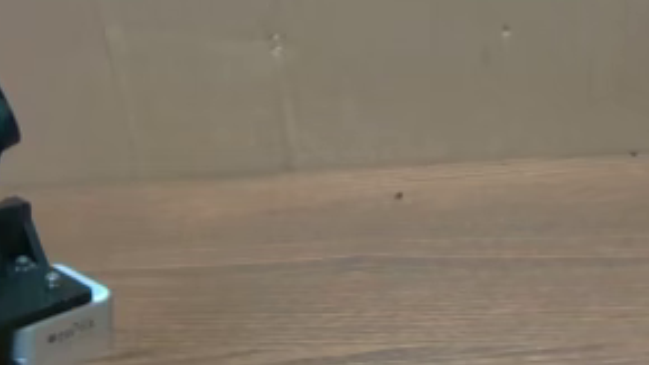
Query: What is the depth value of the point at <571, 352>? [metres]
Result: 0.379 m.
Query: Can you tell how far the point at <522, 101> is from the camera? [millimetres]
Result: 594 mm.
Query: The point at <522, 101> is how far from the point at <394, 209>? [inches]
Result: 5.7 in.
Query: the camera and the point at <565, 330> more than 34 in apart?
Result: No.
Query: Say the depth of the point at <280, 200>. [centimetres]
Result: 61.0 cm.
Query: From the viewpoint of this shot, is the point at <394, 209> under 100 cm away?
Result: Yes.
